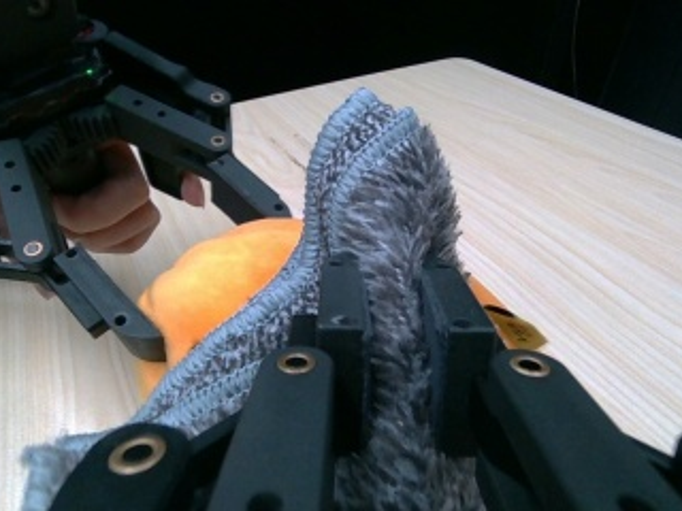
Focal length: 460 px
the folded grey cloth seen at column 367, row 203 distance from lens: 3.5 inches
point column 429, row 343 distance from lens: 3.2 inches
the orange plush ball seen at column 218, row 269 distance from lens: 5.4 inches
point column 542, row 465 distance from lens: 2.0 inches
